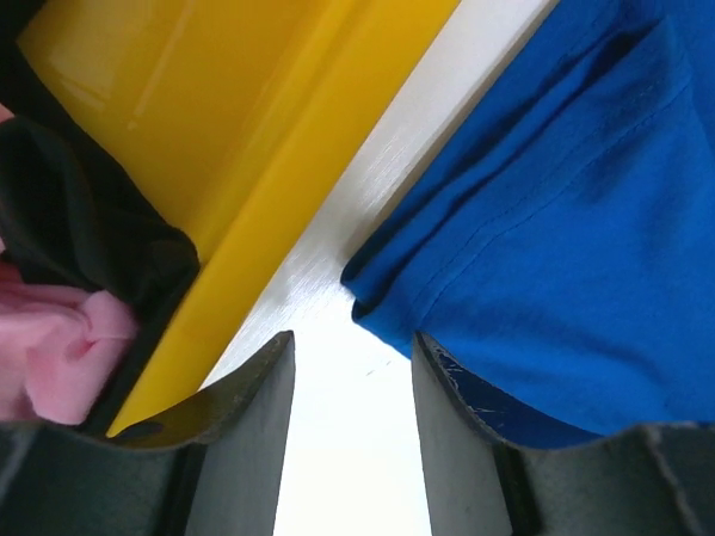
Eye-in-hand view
Where does the blue cloth at x=561, y=245 sit, left or right, with respect to the gripper? Answer: right
Would lining up on the yellow plastic bin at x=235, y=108 mean heading right? Answer: no
how far ahead of the gripper tips is the blue cloth at x=561, y=245 along its axis
A rough figure will do. Answer: 29mm
Robot self-check: advance 93mm in gripper direction; still short of the yellow plastic bin? Answer: no
